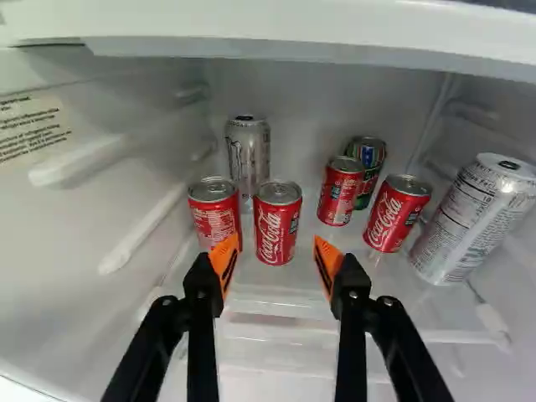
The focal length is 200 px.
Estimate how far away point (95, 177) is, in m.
0.150
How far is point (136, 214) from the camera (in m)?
0.197
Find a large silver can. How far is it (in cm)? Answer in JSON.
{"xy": [474, 221], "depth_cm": 19.1}
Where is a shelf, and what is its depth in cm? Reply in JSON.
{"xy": [276, 300], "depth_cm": 23.3}
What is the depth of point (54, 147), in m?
0.120
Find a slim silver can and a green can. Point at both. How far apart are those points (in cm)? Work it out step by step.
Slim silver can: pixel (248, 157), depth ~ 28.0 cm
Green can: pixel (368, 158), depth ~ 30.7 cm
Offset across the image ~ 18.0 cm
Depth offset = 30.7 - 28.0 = 2.7 cm
Total distance = sqrt(offset across the image**2 + depth offset**2) = sqrt(18.0**2 + 2.7**2) = 18.2 cm
